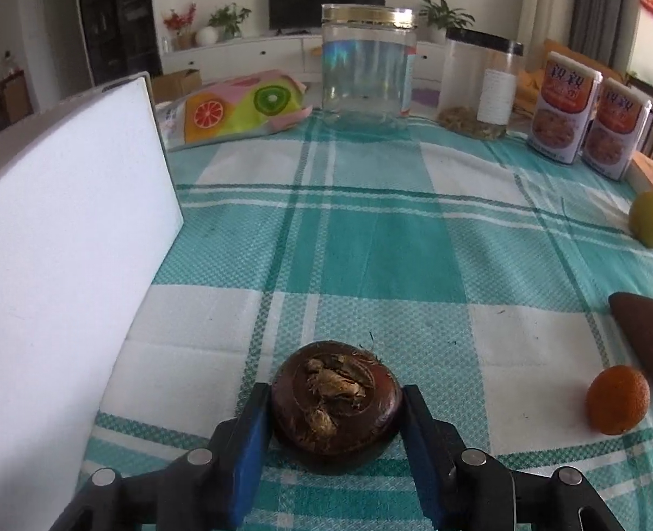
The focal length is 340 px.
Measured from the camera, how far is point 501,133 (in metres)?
0.311

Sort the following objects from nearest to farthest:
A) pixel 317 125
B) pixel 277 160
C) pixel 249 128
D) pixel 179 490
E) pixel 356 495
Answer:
pixel 179 490 → pixel 356 495 → pixel 277 160 → pixel 249 128 → pixel 317 125

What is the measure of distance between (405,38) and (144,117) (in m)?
0.234

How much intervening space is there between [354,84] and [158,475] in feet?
1.077

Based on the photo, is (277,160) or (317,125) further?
(317,125)

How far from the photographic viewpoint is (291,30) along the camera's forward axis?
83.42 inches

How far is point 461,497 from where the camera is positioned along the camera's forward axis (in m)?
0.059

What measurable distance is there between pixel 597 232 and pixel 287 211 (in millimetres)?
243

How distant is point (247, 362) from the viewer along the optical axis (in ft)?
0.439

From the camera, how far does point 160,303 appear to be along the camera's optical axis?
0.515ft

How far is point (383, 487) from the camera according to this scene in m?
0.097

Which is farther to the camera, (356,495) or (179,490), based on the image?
(356,495)

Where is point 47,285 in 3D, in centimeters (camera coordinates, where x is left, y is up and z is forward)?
(10.0, -0.3, 9.0)

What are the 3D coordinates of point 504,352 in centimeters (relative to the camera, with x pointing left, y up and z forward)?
(-8.1, -3.8, 13.4)

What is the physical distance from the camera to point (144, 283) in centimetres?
16.0

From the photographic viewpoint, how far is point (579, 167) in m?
0.296

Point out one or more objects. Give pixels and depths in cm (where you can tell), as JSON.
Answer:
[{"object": "white foam board", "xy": [29, 284]}, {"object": "dark brown round fruit", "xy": [336, 406], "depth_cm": 9.5}]

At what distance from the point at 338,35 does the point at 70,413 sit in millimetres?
330
